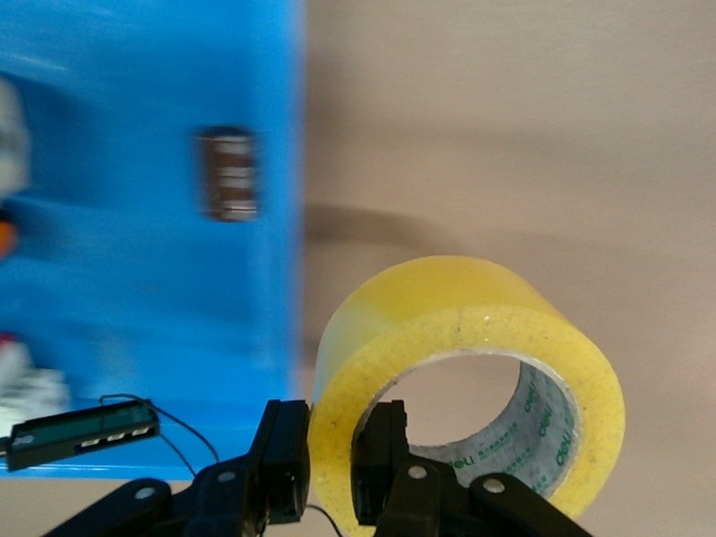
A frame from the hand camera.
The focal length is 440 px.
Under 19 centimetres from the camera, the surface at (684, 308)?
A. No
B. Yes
A. No
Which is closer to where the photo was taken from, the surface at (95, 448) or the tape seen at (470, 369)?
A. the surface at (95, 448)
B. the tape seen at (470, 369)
A. the surface at (95, 448)
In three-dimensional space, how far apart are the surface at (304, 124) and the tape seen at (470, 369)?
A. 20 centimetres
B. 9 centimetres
A. 20 centimetres
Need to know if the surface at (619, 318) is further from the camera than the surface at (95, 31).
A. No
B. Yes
B. Yes
